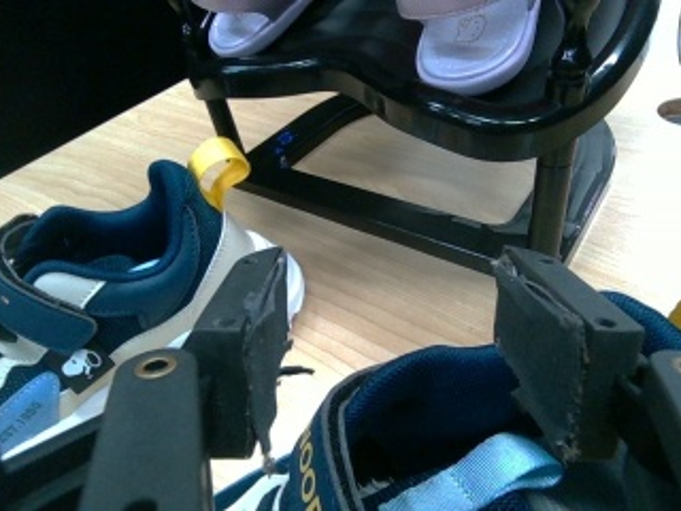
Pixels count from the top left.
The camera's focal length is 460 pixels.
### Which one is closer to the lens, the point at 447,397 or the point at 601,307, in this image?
point at 601,307

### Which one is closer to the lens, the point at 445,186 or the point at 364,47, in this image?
point at 364,47

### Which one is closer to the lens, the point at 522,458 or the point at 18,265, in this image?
point at 522,458

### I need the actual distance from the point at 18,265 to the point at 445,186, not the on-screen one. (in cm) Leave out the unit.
26.1

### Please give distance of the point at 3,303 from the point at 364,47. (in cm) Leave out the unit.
21.3

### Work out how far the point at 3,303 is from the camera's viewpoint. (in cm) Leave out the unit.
19.1

